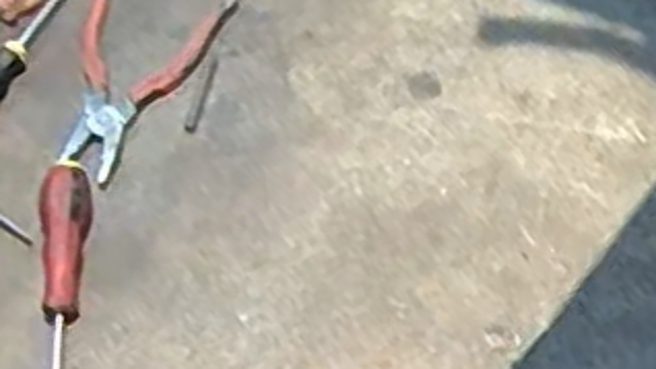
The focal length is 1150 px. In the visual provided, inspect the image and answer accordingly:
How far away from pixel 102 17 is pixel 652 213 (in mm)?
462

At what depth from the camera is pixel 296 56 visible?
949 millimetres

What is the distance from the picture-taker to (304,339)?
830 millimetres

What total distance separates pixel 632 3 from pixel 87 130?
0.452 meters

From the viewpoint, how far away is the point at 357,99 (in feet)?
3.049

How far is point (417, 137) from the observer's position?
0.912 metres

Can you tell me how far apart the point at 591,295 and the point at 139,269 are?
0.332 m

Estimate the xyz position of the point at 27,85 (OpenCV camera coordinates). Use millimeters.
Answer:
(-232, -77, 934)

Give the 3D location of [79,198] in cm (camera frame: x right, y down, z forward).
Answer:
(-17.8, 1.1, 85.6)

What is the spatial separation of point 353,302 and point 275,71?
211 millimetres

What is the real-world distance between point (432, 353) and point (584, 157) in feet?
0.668

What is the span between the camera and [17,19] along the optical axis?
0.950 metres

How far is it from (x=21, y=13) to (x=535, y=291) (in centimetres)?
46.2

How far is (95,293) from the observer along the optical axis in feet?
2.783

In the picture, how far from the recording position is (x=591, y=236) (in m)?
0.864

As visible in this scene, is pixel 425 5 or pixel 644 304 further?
pixel 425 5

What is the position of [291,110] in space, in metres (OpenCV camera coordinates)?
(-0.028, -0.059, 0.924)

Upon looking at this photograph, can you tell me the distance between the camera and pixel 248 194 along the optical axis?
0.895 metres

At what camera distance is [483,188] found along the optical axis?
882 mm

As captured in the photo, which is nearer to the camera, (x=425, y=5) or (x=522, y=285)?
(x=522, y=285)
